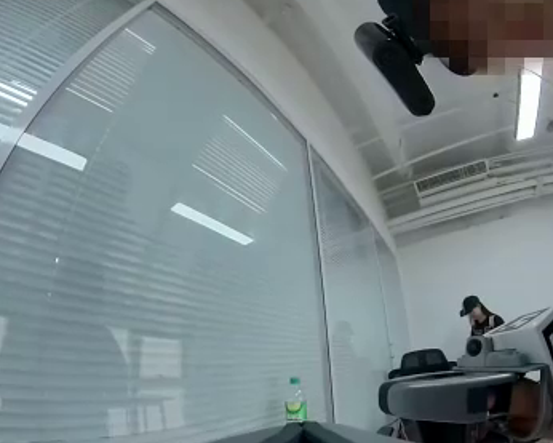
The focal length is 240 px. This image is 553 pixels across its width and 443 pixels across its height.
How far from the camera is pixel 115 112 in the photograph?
1.900 feet

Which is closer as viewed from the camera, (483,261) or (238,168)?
(238,168)

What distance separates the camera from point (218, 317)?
0.579 meters

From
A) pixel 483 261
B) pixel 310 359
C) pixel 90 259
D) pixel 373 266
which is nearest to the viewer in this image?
pixel 90 259

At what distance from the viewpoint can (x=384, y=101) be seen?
2.348 meters

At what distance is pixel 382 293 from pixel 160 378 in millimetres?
1943

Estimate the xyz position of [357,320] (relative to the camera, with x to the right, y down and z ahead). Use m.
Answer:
(0.467, 0.552, 1.244)

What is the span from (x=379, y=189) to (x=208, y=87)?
2926 mm

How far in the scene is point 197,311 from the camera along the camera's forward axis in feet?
1.774

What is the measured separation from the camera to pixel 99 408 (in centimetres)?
28.5

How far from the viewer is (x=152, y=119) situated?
66.9 cm

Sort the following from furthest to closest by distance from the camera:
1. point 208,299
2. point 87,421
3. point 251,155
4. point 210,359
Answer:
1. point 251,155
2. point 208,299
3. point 210,359
4. point 87,421

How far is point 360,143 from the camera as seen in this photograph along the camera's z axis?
2.948 meters

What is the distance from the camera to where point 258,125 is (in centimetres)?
115.9

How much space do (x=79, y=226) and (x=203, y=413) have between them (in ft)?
1.574

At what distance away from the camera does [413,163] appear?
2978 millimetres

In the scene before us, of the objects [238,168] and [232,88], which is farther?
[232,88]

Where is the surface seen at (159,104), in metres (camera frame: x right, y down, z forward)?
(-0.348, -0.366, 0.711)

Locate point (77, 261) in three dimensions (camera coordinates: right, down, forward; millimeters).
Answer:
(-372, 49, 386)

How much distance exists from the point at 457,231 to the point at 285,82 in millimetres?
2831

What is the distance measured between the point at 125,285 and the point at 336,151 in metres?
1.992

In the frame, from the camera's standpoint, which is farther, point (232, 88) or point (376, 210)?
point (376, 210)

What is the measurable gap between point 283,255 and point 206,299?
1.334 ft
